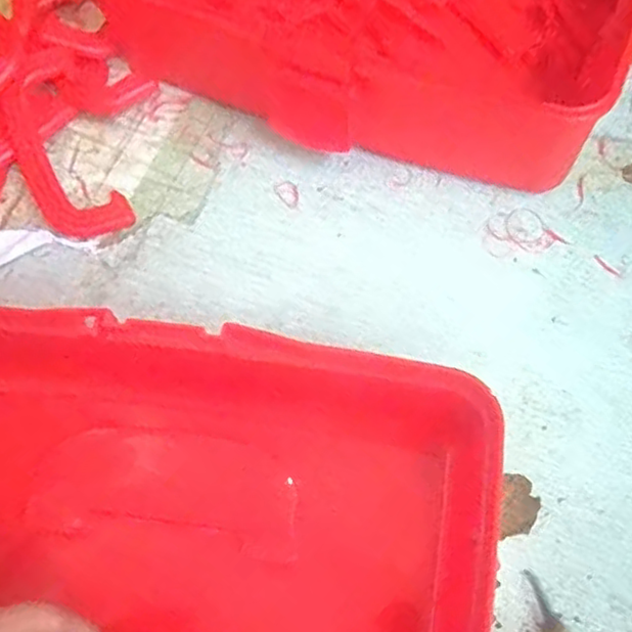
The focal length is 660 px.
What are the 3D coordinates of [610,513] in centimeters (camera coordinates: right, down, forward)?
(17.0, 11.4, 35.4)

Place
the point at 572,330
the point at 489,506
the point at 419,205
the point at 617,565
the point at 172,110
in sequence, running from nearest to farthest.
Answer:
1. the point at 489,506
2. the point at 617,565
3. the point at 572,330
4. the point at 419,205
5. the point at 172,110

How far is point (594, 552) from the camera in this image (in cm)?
34.5

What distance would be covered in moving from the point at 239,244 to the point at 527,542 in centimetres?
26.5

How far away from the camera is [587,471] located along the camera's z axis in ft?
1.200

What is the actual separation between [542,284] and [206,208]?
232mm

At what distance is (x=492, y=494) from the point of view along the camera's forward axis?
299 millimetres

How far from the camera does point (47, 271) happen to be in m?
0.457

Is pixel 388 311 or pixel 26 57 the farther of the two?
pixel 26 57

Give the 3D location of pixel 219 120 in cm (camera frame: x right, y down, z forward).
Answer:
(-6.7, -13.7, 50.0)

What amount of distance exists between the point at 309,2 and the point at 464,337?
26.2 cm

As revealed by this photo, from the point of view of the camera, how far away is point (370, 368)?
0.340 meters

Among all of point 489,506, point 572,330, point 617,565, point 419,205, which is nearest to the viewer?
point 489,506

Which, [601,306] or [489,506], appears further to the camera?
[601,306]

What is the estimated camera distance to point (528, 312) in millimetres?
412

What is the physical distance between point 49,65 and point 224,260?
0.596ft

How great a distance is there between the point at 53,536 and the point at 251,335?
24.0cm

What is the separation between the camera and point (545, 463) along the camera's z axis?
0.370 m

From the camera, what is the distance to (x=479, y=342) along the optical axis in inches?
15.98

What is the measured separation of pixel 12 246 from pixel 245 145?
0.171 m

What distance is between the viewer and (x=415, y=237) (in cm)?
44.6

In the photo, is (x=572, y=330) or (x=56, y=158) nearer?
(x=572, y=330)

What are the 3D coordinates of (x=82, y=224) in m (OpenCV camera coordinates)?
(-0.155, -0.058, 0.467)
